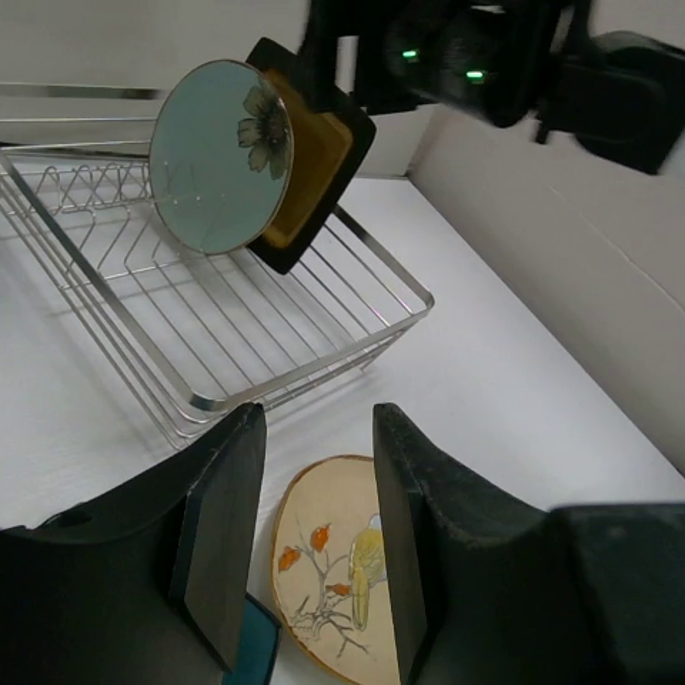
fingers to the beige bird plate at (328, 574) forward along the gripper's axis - 2.3 inches
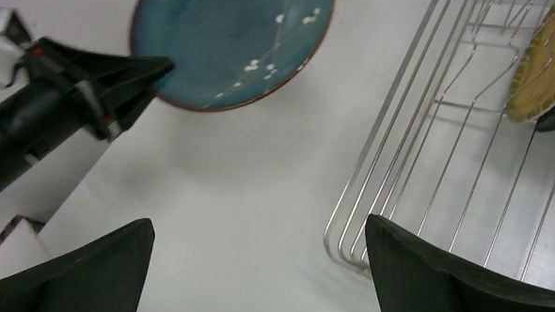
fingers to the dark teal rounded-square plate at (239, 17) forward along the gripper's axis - 10.4 inches
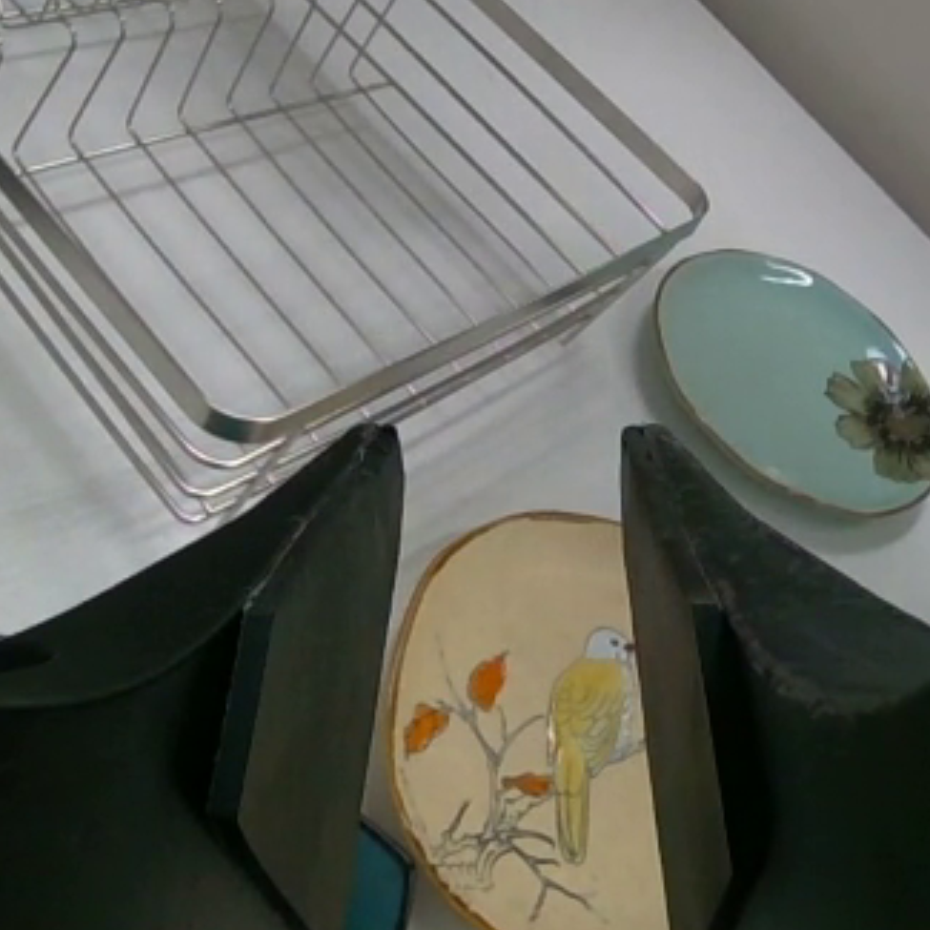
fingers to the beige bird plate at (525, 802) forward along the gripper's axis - 1.8 inches
